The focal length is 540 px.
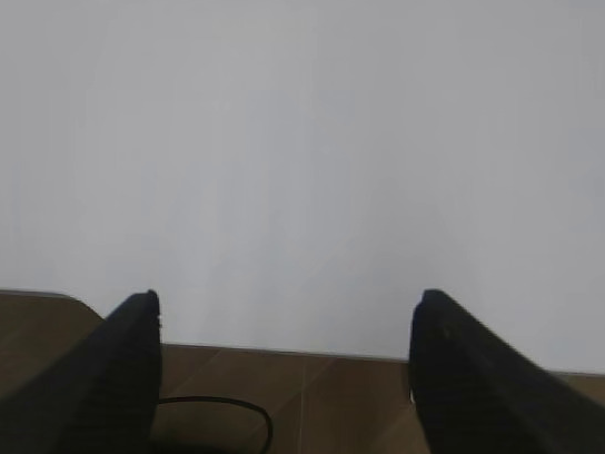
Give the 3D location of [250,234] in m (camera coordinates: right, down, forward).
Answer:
(-0.031, 0.004, 0.328)

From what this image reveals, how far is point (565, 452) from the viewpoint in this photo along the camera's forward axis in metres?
0.069

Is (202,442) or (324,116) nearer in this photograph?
(324,116)

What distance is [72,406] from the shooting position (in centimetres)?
7.6

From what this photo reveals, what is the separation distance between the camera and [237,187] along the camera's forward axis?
33.8 cm

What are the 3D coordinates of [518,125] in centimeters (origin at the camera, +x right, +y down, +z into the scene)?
(13.6, -6.4, 34.6)

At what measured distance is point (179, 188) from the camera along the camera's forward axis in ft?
1.113

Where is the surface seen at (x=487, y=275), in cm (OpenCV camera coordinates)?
(10.5, 2.7, 31.6)

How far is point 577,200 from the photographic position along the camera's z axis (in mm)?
329

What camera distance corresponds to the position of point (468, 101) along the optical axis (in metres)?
0.352

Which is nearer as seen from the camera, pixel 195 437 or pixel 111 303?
pixel 111 303

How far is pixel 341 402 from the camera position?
105.9 cm

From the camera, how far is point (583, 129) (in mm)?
344

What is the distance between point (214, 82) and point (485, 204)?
191 millimetres

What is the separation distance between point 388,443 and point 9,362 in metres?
0.734

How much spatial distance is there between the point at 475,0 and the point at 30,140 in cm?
31.6

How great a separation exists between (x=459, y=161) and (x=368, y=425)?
819mm

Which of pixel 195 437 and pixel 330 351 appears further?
pixel 195 437

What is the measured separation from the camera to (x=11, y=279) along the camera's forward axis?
0.324 meters

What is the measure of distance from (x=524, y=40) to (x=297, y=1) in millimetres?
157

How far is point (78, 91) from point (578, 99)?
0.328 metres
